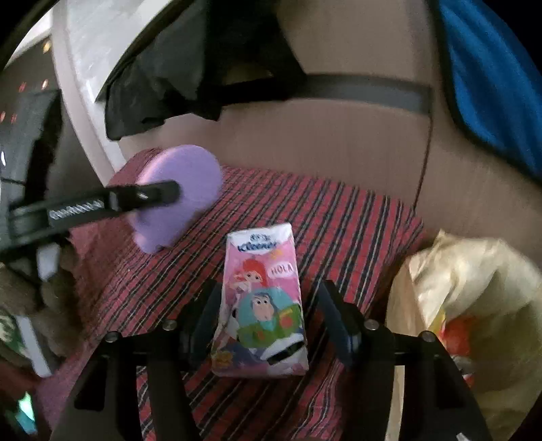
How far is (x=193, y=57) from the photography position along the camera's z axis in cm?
13.8

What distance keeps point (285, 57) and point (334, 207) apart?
0.154m

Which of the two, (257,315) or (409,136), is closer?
(257,315)

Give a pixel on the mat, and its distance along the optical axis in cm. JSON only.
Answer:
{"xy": [338, 217], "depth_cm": 19.1}

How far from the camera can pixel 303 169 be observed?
250mm

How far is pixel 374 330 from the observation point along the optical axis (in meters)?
0.069

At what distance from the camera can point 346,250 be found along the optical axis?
0.164 meters

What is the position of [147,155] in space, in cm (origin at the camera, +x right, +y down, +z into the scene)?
(-29.5, -17.9, 41.8)

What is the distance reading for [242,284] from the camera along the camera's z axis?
0.136 m

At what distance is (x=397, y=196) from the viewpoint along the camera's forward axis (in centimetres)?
19.3

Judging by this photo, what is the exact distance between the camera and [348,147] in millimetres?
194

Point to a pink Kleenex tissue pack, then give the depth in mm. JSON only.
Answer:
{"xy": [261, 301], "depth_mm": 125}

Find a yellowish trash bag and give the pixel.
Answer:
[474,305]

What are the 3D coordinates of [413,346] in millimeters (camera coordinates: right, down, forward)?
(60, 49, 62)

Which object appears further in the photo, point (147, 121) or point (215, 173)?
point (147, 121)

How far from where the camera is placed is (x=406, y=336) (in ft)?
0.226

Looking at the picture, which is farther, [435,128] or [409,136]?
[409,136]

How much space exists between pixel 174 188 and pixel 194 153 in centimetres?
4.0

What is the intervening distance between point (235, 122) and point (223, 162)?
0.086 metres

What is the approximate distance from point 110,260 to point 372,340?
0.287 m

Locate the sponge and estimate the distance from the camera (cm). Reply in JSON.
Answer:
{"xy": [179, 200], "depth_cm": 18.2}
